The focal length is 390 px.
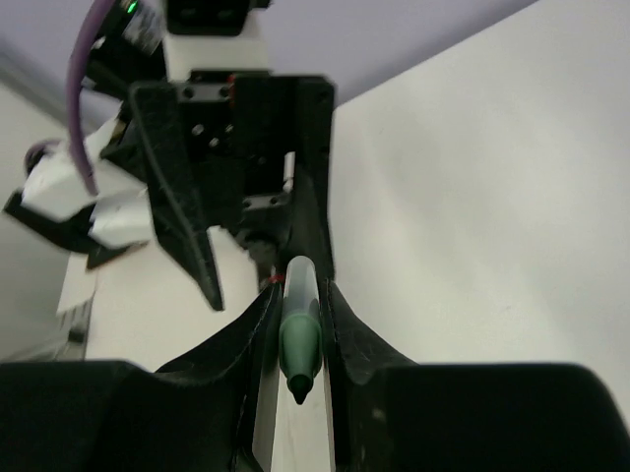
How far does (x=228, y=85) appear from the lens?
0.730 feet

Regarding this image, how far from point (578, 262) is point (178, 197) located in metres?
0.398

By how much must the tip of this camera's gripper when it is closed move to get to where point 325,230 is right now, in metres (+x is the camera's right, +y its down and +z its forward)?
(0.010, -0.024, 0.085)

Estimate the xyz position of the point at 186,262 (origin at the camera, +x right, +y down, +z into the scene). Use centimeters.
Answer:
(-7.5, 1.3, 22.3)

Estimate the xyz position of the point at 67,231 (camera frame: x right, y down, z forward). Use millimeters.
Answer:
(-311, -9, 481)

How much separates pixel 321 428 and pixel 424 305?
0.184 metres

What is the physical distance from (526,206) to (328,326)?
1.415 ft

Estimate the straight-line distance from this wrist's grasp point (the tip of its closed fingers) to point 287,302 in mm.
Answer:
18

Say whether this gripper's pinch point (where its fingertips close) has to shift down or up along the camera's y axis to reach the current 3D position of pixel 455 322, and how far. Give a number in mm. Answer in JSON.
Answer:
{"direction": "down", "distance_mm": 73}

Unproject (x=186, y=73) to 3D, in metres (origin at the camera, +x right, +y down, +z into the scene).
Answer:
(-0.074, -0.095, 0.221)

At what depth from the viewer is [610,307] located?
0.369 metres

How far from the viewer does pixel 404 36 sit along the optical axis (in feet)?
2.016

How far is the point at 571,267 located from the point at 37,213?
1.955 feet

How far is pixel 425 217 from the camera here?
505 mm

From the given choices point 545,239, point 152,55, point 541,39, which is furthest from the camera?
point 541,39

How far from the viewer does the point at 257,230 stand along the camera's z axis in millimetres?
291

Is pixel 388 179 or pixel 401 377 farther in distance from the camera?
pixel 388 179

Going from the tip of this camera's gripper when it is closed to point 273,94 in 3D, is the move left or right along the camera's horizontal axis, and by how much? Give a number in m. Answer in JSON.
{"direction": "left", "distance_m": 0.021}

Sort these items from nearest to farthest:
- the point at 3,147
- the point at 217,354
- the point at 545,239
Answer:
the point at 217,354 < the point at 545,239 < the point at 3,147

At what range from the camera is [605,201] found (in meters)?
0.413

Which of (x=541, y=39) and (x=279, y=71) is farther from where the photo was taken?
(x=279, y=71)

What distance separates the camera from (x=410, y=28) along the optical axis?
1.981 feet

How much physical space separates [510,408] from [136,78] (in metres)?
0.299

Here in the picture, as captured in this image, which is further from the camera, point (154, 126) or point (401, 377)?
point (154, 126)

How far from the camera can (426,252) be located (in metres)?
0.484

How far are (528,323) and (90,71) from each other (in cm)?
44.2

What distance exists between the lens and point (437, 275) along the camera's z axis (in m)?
0.463
